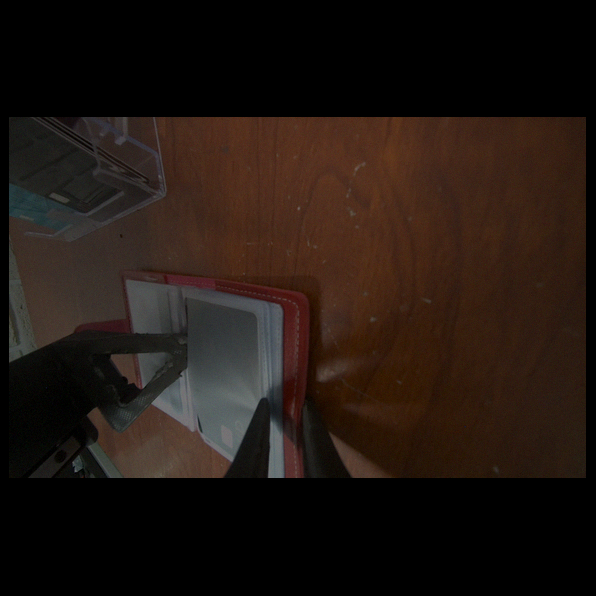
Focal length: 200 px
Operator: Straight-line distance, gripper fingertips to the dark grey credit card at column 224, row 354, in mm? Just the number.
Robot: 39
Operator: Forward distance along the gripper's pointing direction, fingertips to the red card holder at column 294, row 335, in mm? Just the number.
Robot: 8
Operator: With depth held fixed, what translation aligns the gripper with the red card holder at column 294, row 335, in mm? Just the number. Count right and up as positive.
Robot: (+5, +33)
